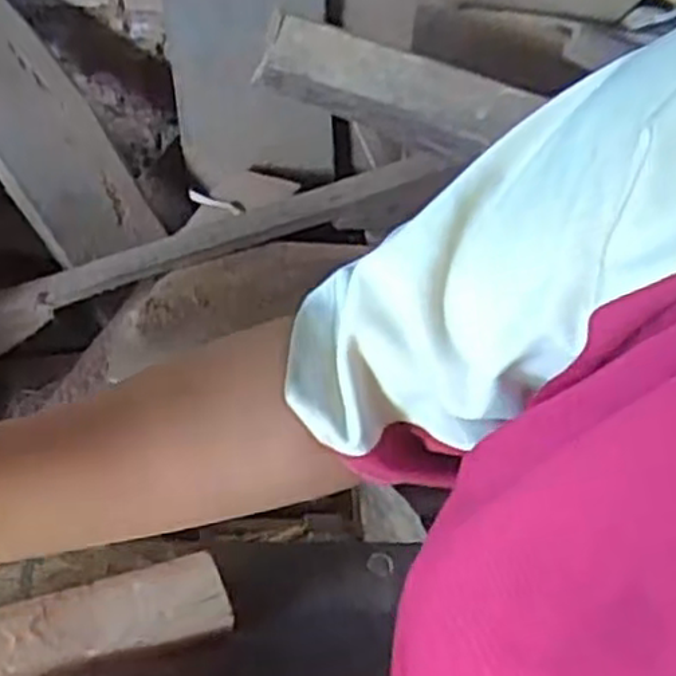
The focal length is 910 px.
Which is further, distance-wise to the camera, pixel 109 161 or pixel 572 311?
pixel 109 161

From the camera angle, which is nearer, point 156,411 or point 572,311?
point 572,311

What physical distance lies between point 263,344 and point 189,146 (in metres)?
1.032

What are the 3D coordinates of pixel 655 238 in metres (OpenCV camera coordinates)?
(0.079, -0.024, 0.238)

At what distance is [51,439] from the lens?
330 mm

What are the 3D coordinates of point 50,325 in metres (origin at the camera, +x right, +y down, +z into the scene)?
(-0.389, -0.015, 1.203)

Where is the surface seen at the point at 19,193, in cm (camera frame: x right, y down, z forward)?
(-45.2, -20.1, 127.7)

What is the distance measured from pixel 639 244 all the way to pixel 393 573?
375 millimetres

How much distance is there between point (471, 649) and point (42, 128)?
1.191 metres

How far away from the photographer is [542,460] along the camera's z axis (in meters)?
0.256

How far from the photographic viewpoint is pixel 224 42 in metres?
1.496

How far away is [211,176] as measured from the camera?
138.5 cm

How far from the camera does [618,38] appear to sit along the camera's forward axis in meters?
1.276

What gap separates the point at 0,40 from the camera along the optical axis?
4.213ft

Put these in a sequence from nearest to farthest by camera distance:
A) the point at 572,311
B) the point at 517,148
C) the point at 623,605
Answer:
the point at 623,605 → the point at 572,311 → the point at 517,148

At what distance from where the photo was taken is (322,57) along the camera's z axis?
1048 mm

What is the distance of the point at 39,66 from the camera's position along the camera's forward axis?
1310 mm

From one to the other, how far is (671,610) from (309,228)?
102.0cm

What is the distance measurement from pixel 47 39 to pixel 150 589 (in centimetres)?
108.8

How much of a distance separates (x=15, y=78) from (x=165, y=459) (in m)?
1.090

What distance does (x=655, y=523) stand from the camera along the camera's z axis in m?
0.231

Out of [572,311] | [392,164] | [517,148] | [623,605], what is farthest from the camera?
[392,164]
